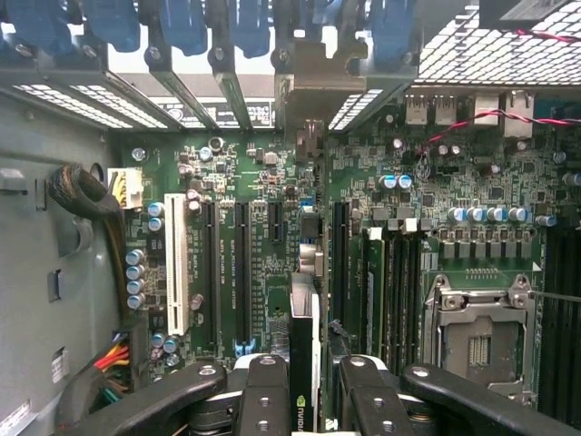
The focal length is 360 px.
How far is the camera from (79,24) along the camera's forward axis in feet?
0.353

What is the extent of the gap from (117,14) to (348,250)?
0.171 m

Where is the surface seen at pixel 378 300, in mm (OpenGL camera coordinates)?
(54, -48, -219)

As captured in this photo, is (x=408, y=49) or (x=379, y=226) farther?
(x=379, y=226)

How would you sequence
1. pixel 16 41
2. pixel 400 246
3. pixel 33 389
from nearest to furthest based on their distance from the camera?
pixel 16 41 → pixel 33 389 → pixel 400 246

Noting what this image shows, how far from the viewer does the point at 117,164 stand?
0.221 metres

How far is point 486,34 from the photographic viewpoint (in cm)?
12.9

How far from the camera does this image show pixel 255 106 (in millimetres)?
168

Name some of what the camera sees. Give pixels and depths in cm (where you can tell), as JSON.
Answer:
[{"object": "gpu", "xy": [303, 350]}, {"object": "motherboard", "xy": [263, 237], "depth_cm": 22.8}]

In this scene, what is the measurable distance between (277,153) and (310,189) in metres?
0.031

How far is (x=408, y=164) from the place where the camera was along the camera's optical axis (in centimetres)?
22.7

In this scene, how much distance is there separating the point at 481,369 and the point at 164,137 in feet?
0.841

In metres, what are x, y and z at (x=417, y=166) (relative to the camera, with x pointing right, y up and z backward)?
(0.081, 0.035, -0.227)

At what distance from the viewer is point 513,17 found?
9.3 cm

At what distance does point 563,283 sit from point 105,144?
0.308 m

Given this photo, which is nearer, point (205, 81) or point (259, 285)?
point (205, 81)

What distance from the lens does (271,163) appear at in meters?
0.223

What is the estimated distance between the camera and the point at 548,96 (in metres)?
0.210
